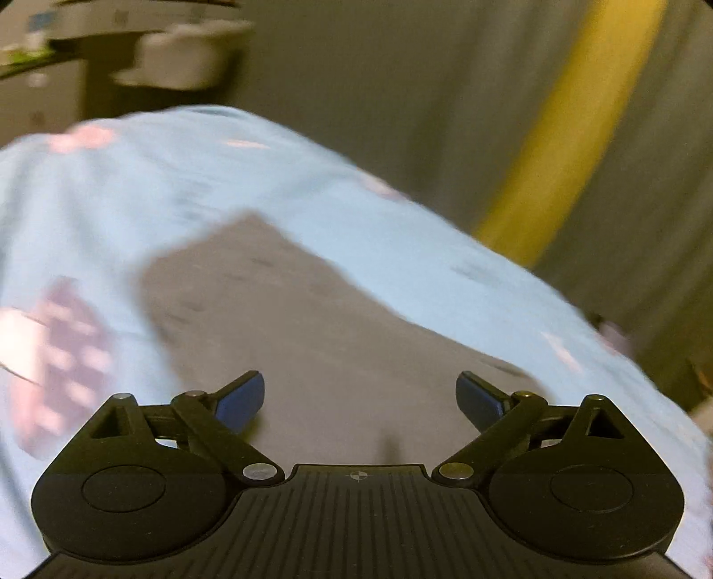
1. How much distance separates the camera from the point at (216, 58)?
It's 1022 mm away.
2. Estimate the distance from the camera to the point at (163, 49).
About 809 mm from the camera.
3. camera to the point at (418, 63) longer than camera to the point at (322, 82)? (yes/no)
No
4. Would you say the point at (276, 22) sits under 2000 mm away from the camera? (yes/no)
Yes
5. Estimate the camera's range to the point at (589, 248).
It's 1050 mm away.
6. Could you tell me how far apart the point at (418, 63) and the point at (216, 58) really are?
Straight line: 816 mm.
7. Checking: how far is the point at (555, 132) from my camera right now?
It's roughly 888 mm from the lens.
